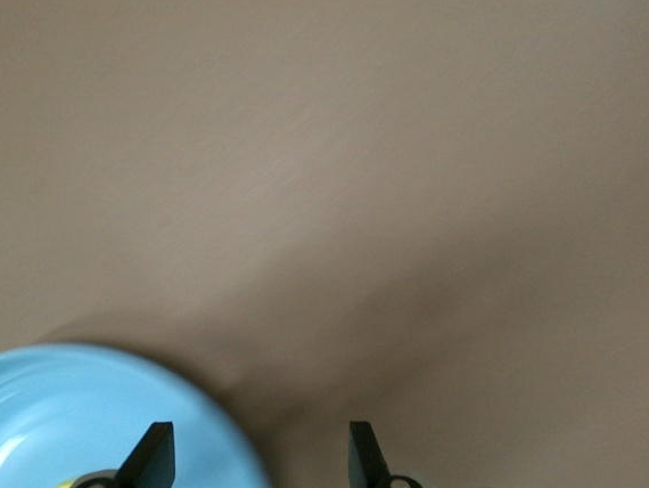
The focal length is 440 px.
Does the hand's line of travel pass the blue plate at (27, 420) at a distance of 50 mm or less? -> no
From the tips of the fingers, how far forward along the approach axis is the blue plate at (27, 420), in mm? Number only. -> 54
